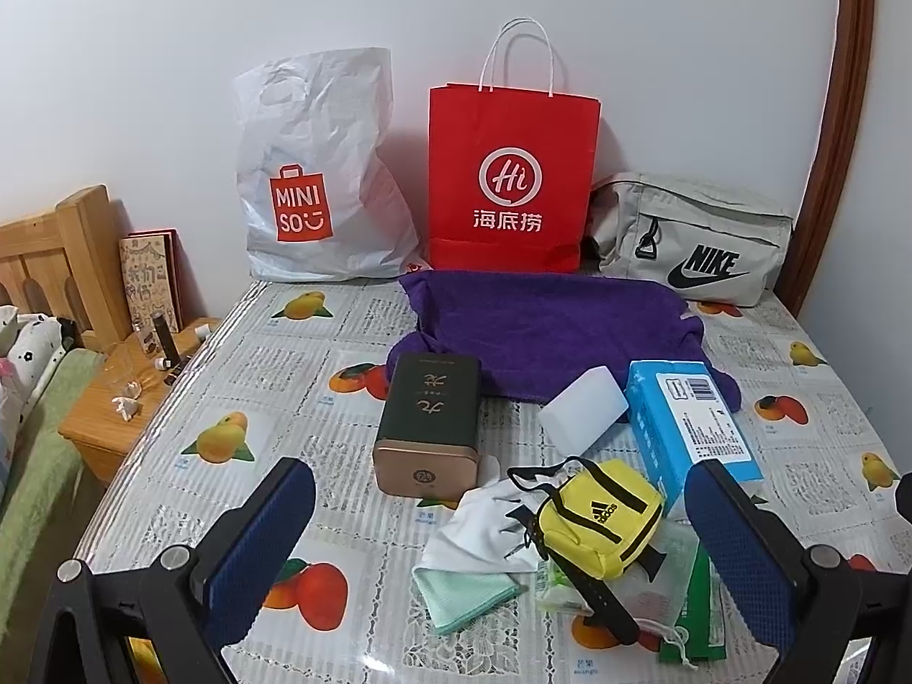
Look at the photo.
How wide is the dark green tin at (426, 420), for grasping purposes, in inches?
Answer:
The width of the dark green tin at (426, 420) is 3.1in.
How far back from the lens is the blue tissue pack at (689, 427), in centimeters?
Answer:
The camera sees the blue tissue pack at (689, 427) at a depth of 36.1cm.
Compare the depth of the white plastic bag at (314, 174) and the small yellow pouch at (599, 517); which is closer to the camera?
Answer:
When the white plastic bag at (314, 174) and the small yellow pouch at (599, 517) are compared by distance to the camera, the closer is the small yellow pouch.
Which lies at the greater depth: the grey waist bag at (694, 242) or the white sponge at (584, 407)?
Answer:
Between the grey waist bag at (694, 242) and the white sponge at (584, 407), the one lying at greater depth is the grey waist bag.
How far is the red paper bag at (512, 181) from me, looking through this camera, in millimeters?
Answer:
The z-distance from the camera to the red paper bag at (512, 181) is 583mm.
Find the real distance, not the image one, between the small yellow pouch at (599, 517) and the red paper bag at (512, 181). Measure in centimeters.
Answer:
The estimated distance from the red paper bag at (512, 181) to the small yellow pouch at (599, 517) is 45.0cm.
